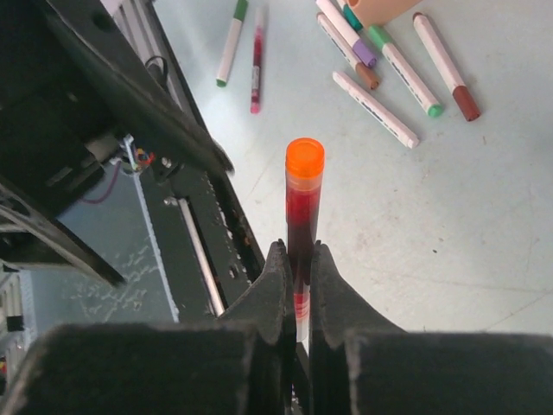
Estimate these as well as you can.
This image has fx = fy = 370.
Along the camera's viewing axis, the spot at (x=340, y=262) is 36 cm out.
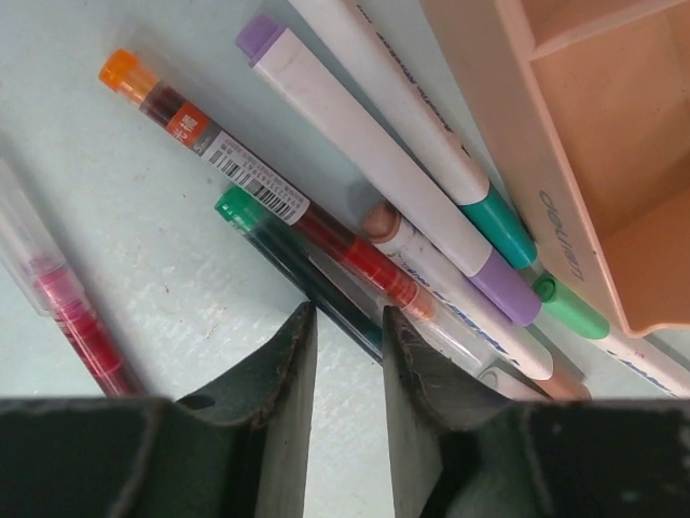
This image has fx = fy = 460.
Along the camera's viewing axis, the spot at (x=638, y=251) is 14 cm out.
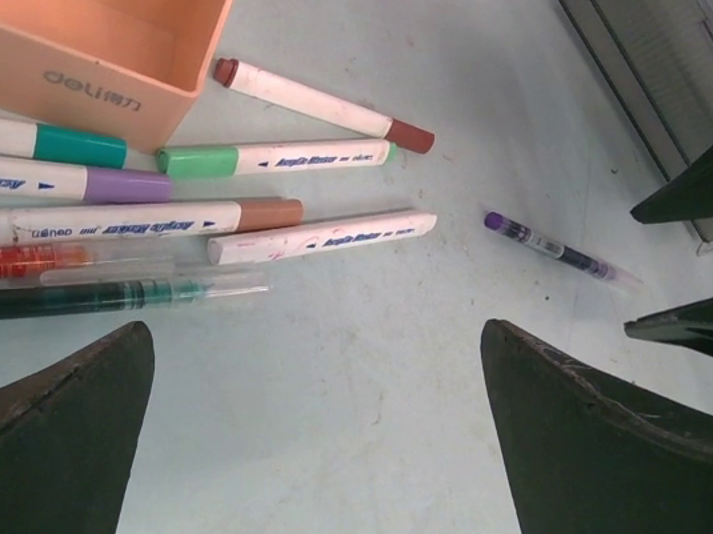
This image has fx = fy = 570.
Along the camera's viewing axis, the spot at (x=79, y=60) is 17 cm out.
